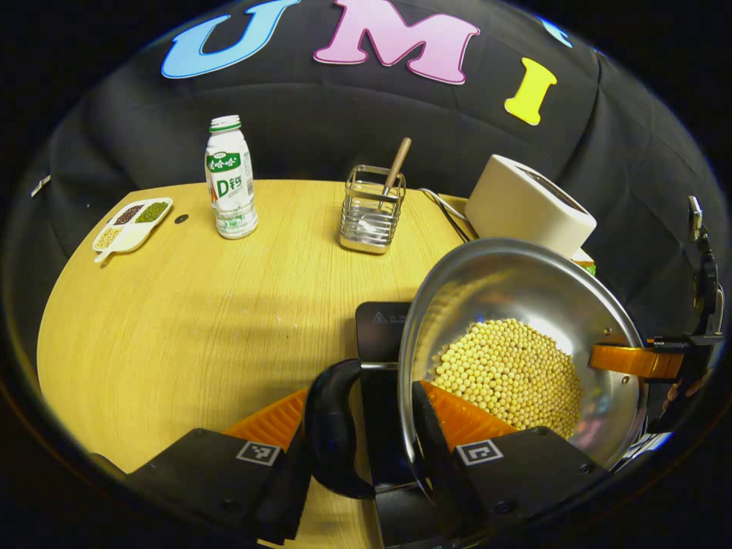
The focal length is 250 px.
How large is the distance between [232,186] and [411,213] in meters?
0.325

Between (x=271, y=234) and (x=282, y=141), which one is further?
(x=282, y=141)

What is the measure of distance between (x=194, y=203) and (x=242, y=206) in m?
0.202

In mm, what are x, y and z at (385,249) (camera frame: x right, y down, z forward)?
(27, -40, 340)

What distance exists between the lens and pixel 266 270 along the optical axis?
11.88 inches

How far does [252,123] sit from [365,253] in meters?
0.463

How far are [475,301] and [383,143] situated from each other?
1.656 feet

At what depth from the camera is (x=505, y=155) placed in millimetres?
560

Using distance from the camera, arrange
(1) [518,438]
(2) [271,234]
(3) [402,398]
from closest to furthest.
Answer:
(1) [518,438]
(3) [402,398]
(2) [271,234]

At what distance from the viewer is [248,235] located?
34.2cm

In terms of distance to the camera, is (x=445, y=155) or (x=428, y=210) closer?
(x=428, y=210)

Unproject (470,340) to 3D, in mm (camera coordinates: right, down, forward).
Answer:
(99, 71, 209)

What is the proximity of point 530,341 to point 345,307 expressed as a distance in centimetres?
21.5

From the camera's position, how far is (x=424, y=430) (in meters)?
0.083

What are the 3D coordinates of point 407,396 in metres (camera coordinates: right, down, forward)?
(0.020, 0.065, 0.101)

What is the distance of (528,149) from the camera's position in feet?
1.779

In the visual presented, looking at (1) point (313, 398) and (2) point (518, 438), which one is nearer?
(2) point (518, 438)

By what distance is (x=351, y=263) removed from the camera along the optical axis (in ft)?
1.087

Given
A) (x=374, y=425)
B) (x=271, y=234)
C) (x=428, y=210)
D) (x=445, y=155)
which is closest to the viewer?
(x=374, y=425)

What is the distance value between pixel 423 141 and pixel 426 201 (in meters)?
0.203

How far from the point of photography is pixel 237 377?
196mm

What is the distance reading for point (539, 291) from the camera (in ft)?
0.718

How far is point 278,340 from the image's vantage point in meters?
0.235
